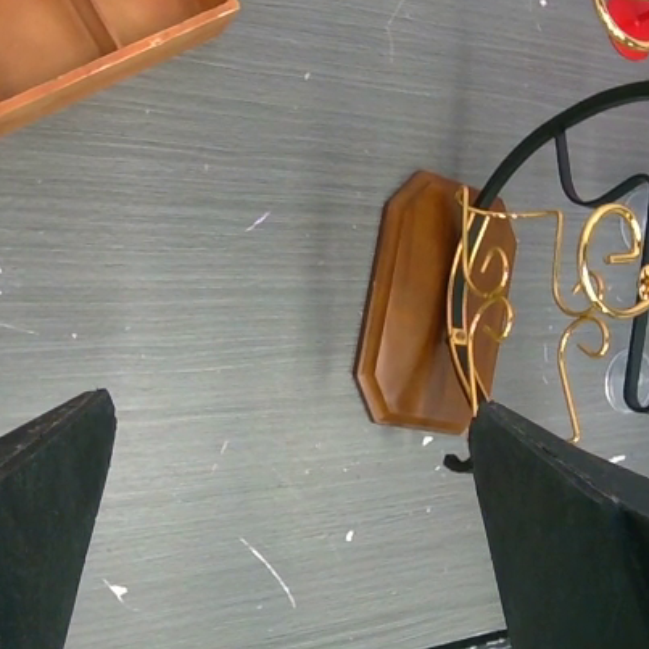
Lateral offset, tool tip to the orange-brown compartmented tray at 47,26 (meters)? No need to be exact.
Answer:
Measured sideways from the fingers, the position of the orange-brown compartmented tray at 47,26 is 0.17 m left.
From the fingertips, how far forward (along the gripper axis) is the orange-brown compartmented tray at 47,26 (meters)? No need to be exact.
Answer:
Along where the gripper points, the separation between its tips and the orange-brown compartmented tray at 47,26 is 0.34 m.
